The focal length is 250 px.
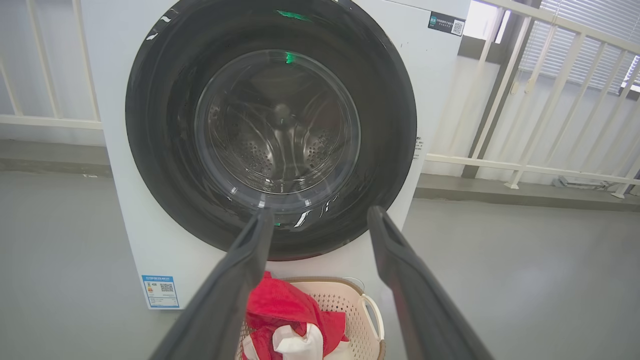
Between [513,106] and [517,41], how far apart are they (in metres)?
0.37

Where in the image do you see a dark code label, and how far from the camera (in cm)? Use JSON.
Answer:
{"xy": [447, 24], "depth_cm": 40.0}

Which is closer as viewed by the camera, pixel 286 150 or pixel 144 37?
pixel 144 37

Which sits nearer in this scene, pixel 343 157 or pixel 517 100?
pixel 343 157

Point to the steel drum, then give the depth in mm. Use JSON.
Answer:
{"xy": [277, 149], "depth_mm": 498}

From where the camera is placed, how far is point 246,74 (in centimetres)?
41.2

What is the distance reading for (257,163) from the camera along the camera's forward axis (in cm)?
50.8

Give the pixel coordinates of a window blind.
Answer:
[563, 43]

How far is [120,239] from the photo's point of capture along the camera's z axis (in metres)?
0.84

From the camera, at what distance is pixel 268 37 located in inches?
14.27

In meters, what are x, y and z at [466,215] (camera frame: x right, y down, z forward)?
(0.812, 0.124, 1.354)

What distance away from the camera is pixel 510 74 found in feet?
4.50

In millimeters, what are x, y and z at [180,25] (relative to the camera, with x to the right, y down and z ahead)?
(-200, -238, 329)

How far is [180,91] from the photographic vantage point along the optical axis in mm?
379

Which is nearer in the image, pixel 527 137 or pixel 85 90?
pixel 85 90

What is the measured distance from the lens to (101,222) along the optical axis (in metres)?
0.90

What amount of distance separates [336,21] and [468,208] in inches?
56.14

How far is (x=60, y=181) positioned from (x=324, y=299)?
1.45 metres

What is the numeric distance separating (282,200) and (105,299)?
1.862 ft

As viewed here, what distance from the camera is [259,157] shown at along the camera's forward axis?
1.654 ft
